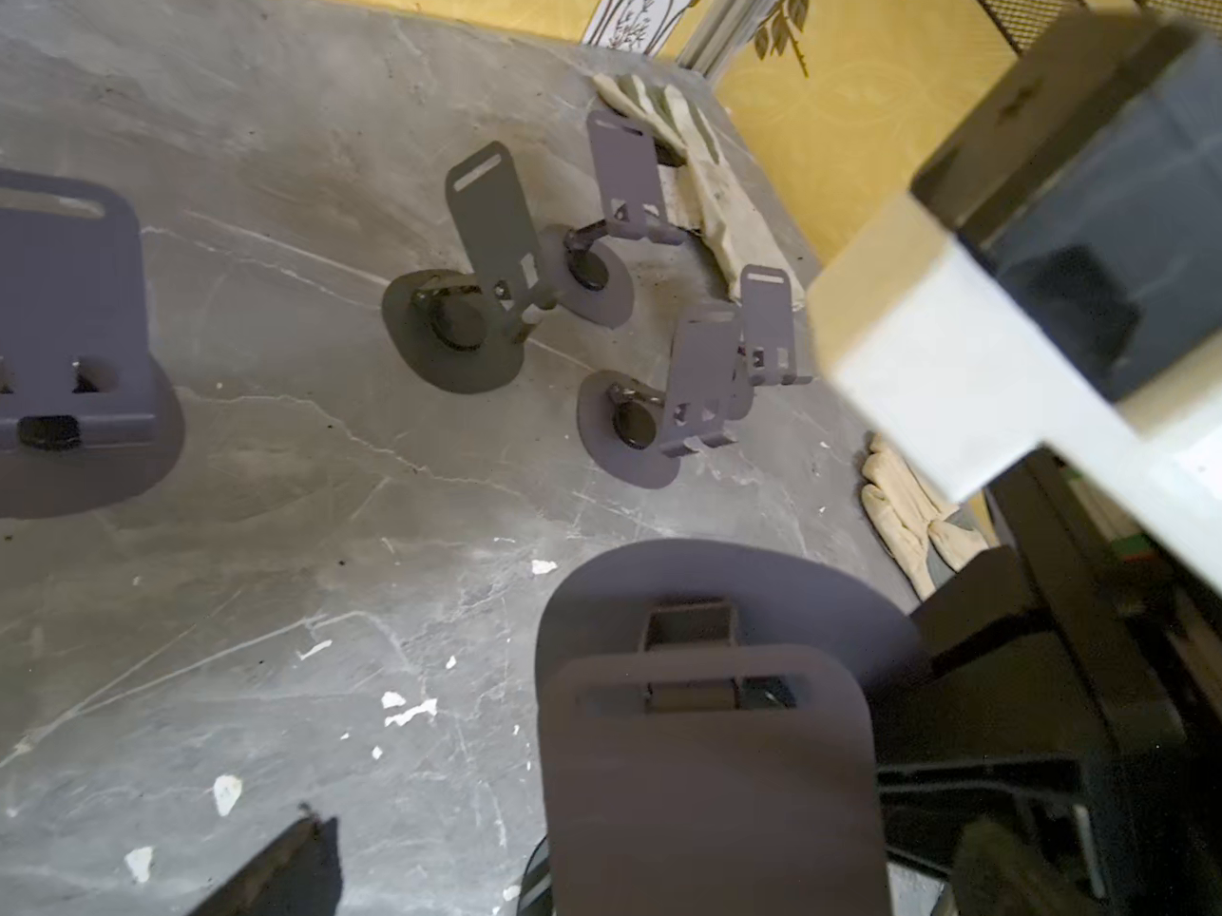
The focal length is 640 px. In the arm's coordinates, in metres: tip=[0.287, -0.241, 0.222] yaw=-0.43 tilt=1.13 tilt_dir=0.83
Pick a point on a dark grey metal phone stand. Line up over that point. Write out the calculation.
Dark grey metal phone stand: at (39, 407)
Where the gripper would land: (336, 902)
Gap right in the picture ≈ -0.136 m
Gap up in the picture ≈ 0.131 m
Picture right, in the arm's axes = (cos(yaw), sin(yaw)) = (cos(-0.43), sin(-0.43)) = (0.909, -0.417)
Picture up, in the arm's axes = (-sin(yaw), cos(yaw)) = (0.417, 0.909)
Move = gap right * picture right + gap up * picture up = -0.136 * (0.909, -0.417) + 0.131 * (0.417, 0.909) = (-0.069, 0.176) m
Target = tip + move = (0.287, -0.241) + (-0.069, 0.176) = (0.218, -0.065) m
Distance to move = sqrt((-0.069)^2 + 0.176^2) = 0.189 m
Lined up before moving (within 0.02 m)? 0.189 >= 0.02, so no
